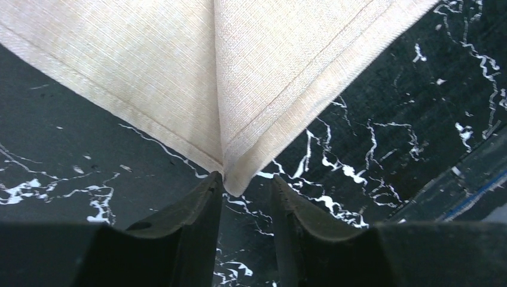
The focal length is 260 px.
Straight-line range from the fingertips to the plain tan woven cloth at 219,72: six centimetres.
